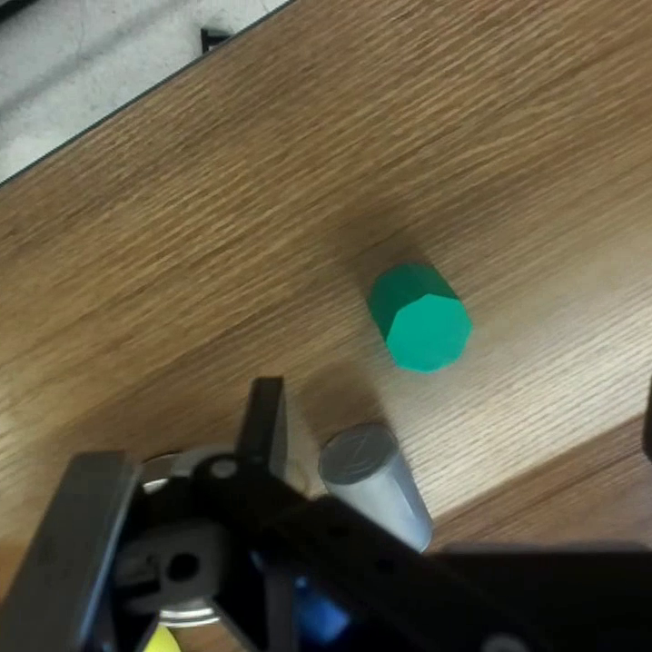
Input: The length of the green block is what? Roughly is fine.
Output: Approx. 5 cm.
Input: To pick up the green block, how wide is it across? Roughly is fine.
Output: Approx. 4 cm.
